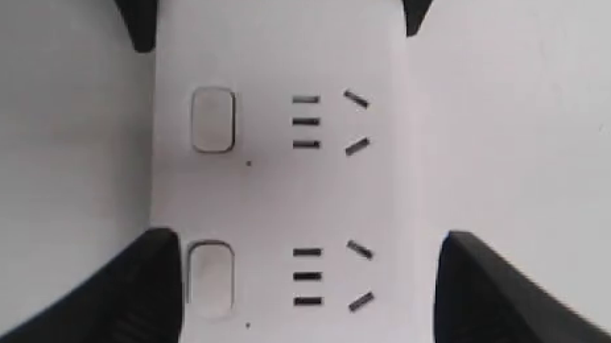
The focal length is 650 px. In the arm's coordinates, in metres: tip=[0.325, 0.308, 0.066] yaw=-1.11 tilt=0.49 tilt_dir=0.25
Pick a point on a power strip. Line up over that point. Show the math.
Power strip: at (279, 191)
Going straight down, the gripper lands at: (283, 282)
Gap right in the picture ≈ -0.002 m
Gap up in the picture ≈ 0.023 m
Picture right, in the arm's axes = (cos(yaw), sin(yaw)) = (cos(-1.11), sin(-1.11)) = (0.445, -0.896)
Picture up, in the arm's axes = (-sin(yaw), cos(yaw)) = (0.896, 0.445)
Move = gap right * picture right + gap up * picture up = -0.002 * (0.445, -0.896) + 0.023 * (0.896, 0.445) = (0.020, 0.012) m
New position = tip + move = (0.325, 0.308) + (0.020, 0.012) = (0.345, 0.320) m
Distance to move = sqrt(0.020^2 + 0.012^2) = 0.023 m
Lined up before moving (within 0.02 m)? 0.023 >= 0.02, so no
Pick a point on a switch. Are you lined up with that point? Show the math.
Switch: at (214, 103)
Going straight down, the gripper lands at: (283, 282)
Gap right in the picture ≈ -0.019 m
Gap up in the picture ≈ 0.046 m
Picture right, in the arm's axes = (cos(yaw), sin(yaw)) = (cos(-1.11), sin(-1.11)) = (0.445, -0.896)
Picture up, in the arm's axes = (-sin(yaw), cos(yaw)) = (0.896, 0.445)
Move = gap right * picture right + gap up * picture up = -0.019 * (0.445, -0.896) + 0.046 * (0.896, 0.445) = (0.033, 0.037) m
New position = tip + move = (0.325, 0.308) + (0.033, 0.037) = (0.358, 0.345) m
Distance to move = sqrt(0.033^2 + 0.037^2) = 0.050 m
Lined up (within 0.02 m)? 0.050 >= 0.02, so no
